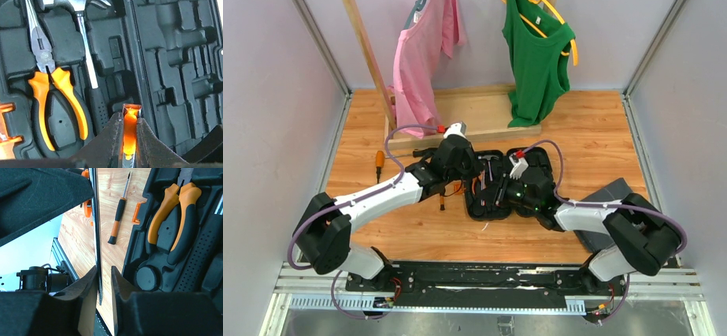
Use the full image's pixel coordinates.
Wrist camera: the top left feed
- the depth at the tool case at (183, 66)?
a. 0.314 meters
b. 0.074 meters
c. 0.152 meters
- a.
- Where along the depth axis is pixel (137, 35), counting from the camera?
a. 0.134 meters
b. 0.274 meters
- b.
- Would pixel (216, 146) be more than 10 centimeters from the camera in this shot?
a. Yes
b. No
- a.
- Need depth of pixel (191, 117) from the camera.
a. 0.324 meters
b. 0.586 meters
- a.
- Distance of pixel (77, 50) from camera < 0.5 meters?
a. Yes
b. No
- a.
